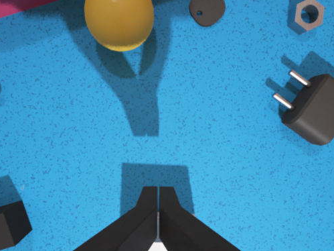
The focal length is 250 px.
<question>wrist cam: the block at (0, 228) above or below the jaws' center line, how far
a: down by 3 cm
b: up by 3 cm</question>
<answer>a</answer>
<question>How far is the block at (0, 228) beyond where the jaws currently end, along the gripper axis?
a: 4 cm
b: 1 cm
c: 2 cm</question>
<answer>c</answer>
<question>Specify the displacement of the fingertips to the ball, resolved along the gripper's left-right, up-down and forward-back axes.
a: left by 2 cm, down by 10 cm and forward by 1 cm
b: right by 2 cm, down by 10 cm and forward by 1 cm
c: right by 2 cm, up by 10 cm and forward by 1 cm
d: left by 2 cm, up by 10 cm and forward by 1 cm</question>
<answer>d</answer>
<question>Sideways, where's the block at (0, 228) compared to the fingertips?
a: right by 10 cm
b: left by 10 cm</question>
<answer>b</answer>
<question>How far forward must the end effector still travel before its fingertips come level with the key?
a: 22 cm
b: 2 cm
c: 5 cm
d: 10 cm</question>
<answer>c</answer>
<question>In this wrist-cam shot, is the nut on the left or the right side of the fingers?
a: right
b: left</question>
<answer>a</answer>
